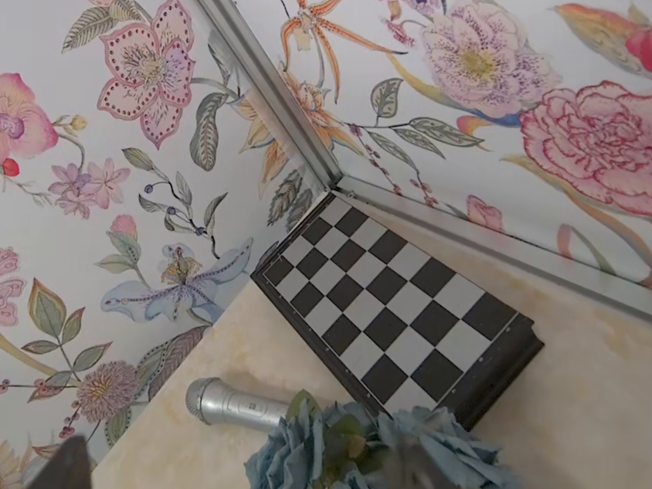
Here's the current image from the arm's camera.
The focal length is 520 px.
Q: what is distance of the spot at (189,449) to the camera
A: 64.5 centimeters
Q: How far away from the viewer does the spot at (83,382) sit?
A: 70.8 centimeters
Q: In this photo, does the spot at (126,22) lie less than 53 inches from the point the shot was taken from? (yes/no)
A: yes
